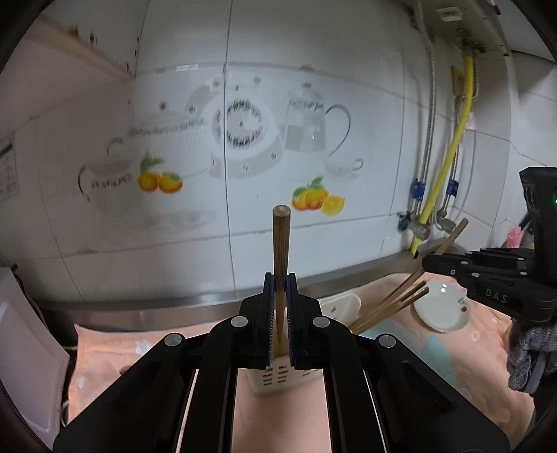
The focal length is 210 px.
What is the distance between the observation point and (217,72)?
0.708 ft

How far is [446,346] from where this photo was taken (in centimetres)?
31.7

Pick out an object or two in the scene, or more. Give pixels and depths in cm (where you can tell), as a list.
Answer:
- peach towel (487, 352)
- wooden chopstick (280, 258)
- white slotted utensil holder (339, 305): 32.1 cm

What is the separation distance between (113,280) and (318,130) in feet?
1.372

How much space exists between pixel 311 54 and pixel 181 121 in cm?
20.8

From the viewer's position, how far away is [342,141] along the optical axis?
314mm

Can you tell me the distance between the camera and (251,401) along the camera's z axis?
261 millimetres

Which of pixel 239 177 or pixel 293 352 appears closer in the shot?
pixel 293 352

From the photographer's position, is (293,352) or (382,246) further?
(382,246)

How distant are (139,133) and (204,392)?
28.7 cm

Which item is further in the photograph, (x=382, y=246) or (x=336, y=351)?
(x=382, y=246)

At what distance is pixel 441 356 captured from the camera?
0.978 ft

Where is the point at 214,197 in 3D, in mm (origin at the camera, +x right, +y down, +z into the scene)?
(-92, -39, 289)

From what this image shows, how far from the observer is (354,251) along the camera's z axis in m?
0.426

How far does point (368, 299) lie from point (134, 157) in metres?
0.532

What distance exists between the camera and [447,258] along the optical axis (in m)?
0.152

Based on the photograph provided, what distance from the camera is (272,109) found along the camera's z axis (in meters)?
0.261

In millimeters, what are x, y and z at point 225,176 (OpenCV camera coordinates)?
(-75, -67, 281)
